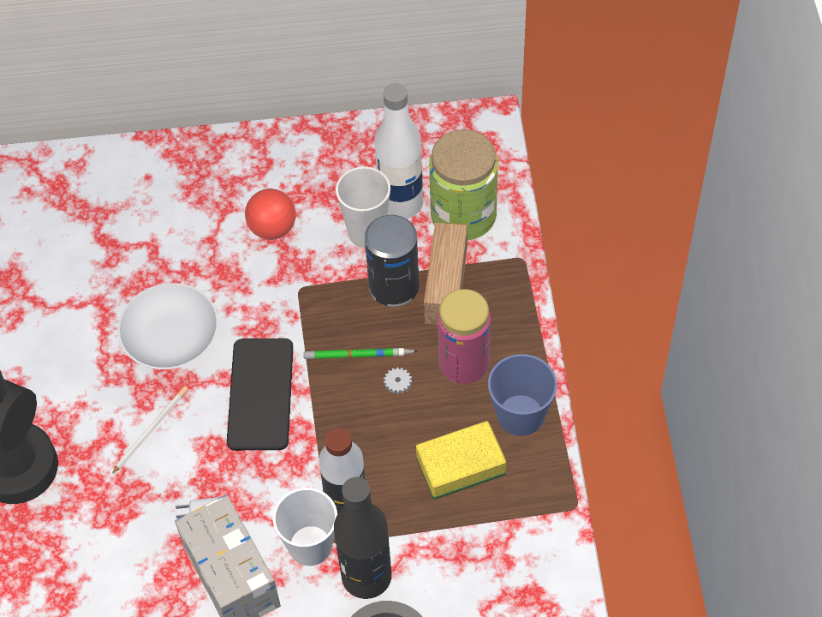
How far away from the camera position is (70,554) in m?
2.012

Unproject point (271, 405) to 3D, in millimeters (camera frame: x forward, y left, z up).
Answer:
(2104, 176, -122)

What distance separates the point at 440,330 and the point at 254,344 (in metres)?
0.263

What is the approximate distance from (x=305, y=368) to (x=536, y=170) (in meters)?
1.436

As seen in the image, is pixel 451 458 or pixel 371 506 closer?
pixel 371 506

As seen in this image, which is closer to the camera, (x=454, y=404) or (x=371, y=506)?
(x=371, y=506)

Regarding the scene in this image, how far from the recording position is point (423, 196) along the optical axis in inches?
89.73

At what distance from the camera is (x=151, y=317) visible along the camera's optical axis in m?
2.182

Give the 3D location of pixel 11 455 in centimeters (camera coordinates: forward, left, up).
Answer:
(198.8, 47.4, -17.4)

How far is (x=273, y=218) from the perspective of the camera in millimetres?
2197

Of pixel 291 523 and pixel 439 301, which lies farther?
pixel 439 301

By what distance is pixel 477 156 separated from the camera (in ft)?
7.024

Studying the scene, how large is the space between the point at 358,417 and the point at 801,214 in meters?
0.604

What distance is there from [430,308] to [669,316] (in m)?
1.234

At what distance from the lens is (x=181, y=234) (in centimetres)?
225.7

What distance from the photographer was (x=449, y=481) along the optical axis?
201.1 cm

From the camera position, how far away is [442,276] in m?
2.148

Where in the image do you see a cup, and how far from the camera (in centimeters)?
(362, 200), 223.0 centimeters

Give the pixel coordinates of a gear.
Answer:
(396, 376)
